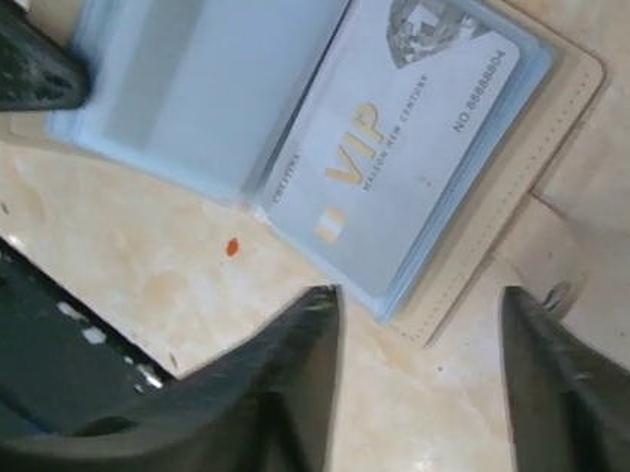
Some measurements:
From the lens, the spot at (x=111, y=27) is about 18.8 centimetres away.
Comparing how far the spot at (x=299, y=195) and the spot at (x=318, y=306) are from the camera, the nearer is the spot at (x=318, y=306).
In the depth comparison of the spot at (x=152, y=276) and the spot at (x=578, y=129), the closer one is the spot at (x=578, y=129).
